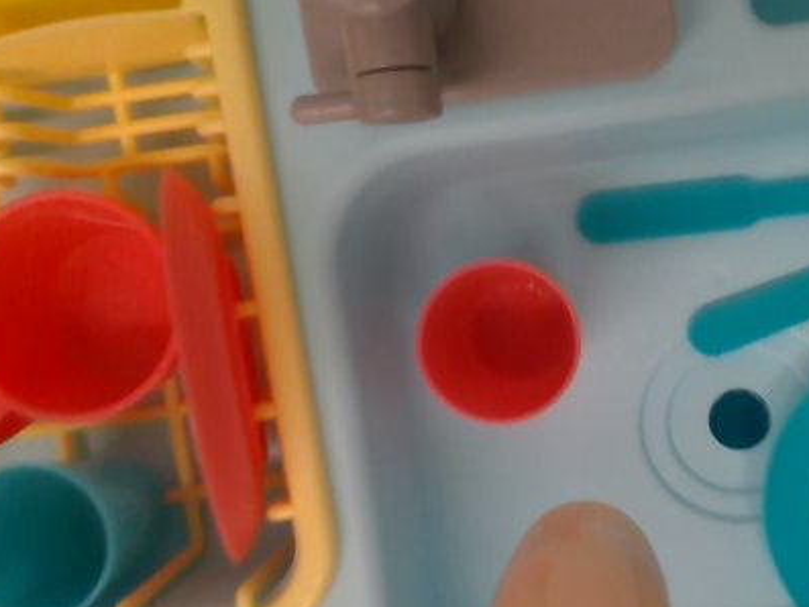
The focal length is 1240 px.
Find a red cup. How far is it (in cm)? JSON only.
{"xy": [64, 330], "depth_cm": 35.2}
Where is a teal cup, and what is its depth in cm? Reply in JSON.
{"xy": [41, 540], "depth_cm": 33.8}
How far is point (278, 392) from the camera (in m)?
0.296
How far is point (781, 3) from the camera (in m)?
0.332
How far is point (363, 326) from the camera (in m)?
0.317
